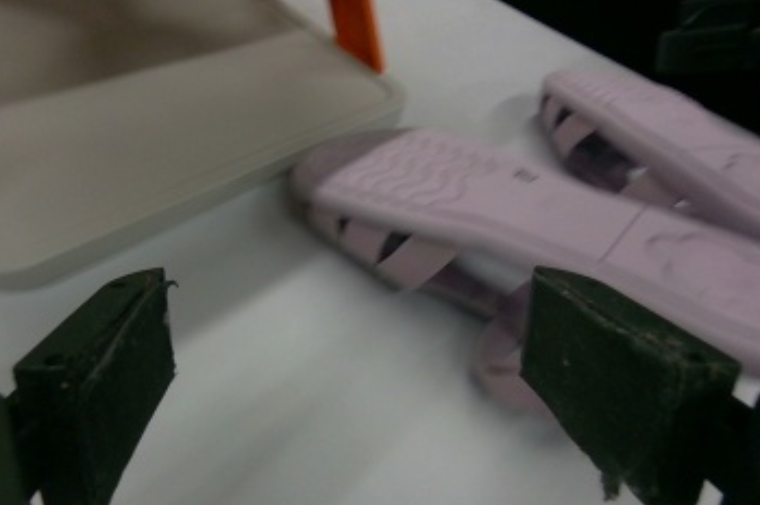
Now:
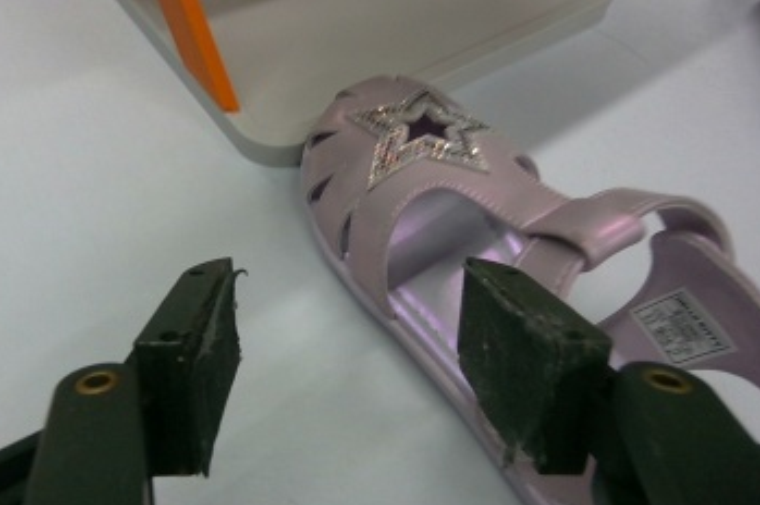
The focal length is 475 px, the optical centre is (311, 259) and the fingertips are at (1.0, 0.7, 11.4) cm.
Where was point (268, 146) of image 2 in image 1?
[0, 269]
